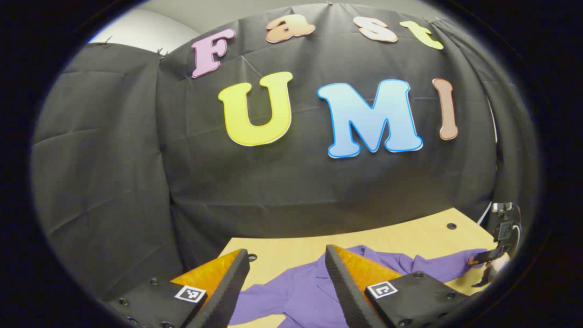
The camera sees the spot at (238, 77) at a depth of 70.2 cm.
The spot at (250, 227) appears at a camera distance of 75.4 cm.
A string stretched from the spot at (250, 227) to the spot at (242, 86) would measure 75.2 cm.
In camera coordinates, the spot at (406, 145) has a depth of 57.1 cm.
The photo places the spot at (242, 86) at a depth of 68.5 cm.
